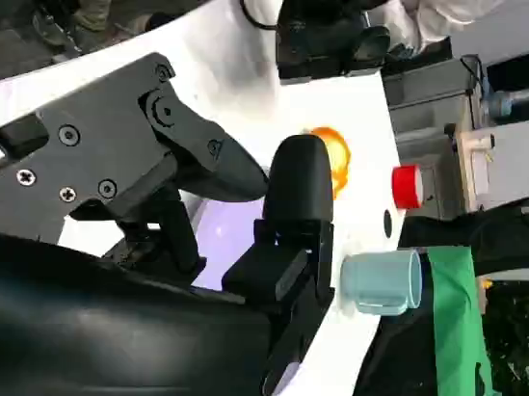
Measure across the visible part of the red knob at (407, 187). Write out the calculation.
True span ≈ 9.4 cm
Edges: (407, 165), (407, 209)
Span in pixels = 209 − 165 = 44 px
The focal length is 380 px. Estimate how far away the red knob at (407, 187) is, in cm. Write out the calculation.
Distance = focal length × true span ÷ span in pixels = 380 × 9.4 ÷ 44 = 81.2 cm
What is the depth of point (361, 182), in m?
0.625
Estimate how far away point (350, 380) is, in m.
0.536
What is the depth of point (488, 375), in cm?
127.6
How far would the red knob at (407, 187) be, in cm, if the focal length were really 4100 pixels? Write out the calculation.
Distance = focal length × true span ÷ span in pixels = 4100 × 9.4 ÷ 44 = 875.9 cm
